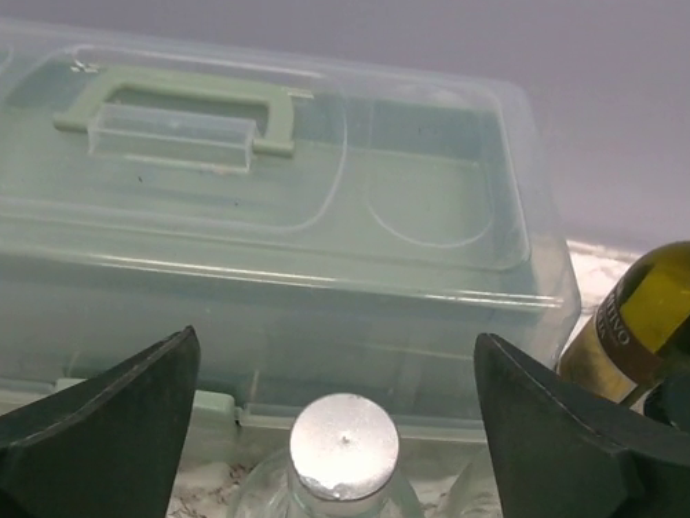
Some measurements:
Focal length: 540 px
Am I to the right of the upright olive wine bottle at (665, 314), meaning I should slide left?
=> nope
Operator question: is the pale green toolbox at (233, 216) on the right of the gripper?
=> nope
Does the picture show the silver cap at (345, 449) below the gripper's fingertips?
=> Yep.
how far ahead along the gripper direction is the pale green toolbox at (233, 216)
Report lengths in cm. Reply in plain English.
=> Moving straight along its axis, the tool tip reaches the level of the pale green toolbox at (233, 216) after 9.8 centimeters.
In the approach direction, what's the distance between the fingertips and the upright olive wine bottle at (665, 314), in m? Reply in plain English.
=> The along-axis distance from the fingertips to the upright olive wine bottle at (665, 314) works out to 0.077 meters.
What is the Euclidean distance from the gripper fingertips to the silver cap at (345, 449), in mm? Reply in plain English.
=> The silver cap at (345, 449) sits 30 millimeters from the gripper's fingertips.
